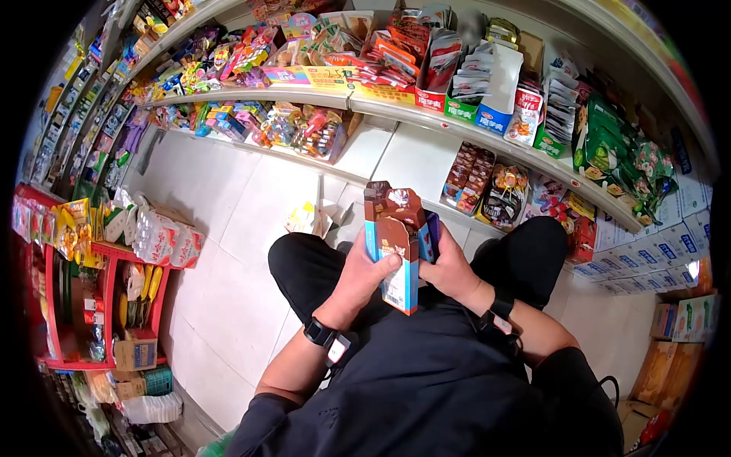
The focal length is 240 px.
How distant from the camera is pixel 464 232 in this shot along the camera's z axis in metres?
0.931

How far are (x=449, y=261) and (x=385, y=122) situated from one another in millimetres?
754

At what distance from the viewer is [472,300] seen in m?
0.325

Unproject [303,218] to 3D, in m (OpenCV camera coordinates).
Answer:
(-0.299, -0.066, 1.016)

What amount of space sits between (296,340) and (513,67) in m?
0.714

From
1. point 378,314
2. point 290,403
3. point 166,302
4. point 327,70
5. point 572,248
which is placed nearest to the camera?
point 290,403

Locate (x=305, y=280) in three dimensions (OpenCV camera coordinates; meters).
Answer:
(-0.145, 0.107, 0.504)

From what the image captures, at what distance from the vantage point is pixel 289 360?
0.323 m

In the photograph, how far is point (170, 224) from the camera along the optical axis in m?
0.912

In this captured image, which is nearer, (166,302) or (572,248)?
(572,248)

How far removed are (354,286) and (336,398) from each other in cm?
16.6

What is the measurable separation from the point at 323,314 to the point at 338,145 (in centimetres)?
73.6

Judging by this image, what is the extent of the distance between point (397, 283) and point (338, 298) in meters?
0.092

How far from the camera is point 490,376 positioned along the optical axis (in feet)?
0.748

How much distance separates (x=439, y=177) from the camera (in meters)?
0.796

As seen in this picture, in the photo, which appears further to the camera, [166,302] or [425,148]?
[166,302]

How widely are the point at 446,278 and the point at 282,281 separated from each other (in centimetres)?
36.3

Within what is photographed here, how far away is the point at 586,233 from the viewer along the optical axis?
1.884ft

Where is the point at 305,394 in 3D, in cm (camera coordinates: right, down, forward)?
(-10.4, 25.8, 29.8)

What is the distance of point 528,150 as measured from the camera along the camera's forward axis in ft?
1.329

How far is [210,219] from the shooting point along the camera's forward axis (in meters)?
1.210

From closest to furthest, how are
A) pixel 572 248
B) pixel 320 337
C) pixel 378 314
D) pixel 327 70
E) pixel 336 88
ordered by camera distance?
pixel 320 337, pixel 378 314, pixel 327 70, pixel 336 88, pixel 572 248
